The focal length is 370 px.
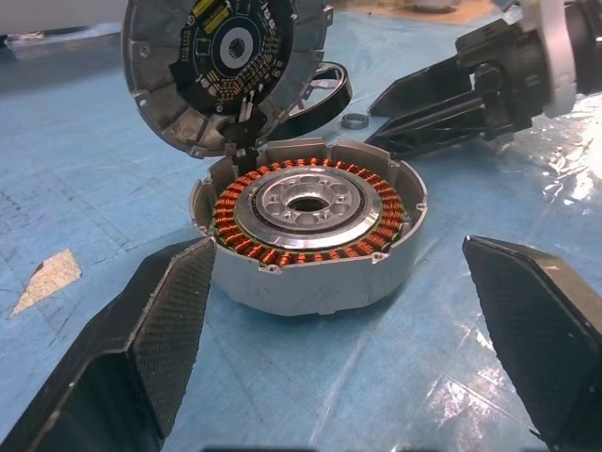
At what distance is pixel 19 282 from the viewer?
0.16 meters

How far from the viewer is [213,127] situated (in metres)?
0.17

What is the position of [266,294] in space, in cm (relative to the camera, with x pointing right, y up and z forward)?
(-1.2, -2.2, 12.3)

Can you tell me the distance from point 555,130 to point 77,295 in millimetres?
300

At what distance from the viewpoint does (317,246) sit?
0.418ft

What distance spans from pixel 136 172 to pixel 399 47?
35.1 centimetres

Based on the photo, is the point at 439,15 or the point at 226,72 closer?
the point at 226,72

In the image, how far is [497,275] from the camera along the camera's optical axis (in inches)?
3.37

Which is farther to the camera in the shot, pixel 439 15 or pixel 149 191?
pixel 439 15

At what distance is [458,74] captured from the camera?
0.830 ft

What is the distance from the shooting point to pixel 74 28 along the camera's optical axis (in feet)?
1.74

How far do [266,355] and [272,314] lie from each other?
0.058ft

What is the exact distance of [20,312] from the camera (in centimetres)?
14.6

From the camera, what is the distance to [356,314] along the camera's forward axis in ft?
0.46

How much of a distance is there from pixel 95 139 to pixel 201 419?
23.6 centimetres

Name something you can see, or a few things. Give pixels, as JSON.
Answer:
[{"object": "copper windings", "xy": [310, 210]}]

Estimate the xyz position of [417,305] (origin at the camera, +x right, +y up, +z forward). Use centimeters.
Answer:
(4.4, -3.0, 14.1)

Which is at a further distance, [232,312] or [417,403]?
[232,312]
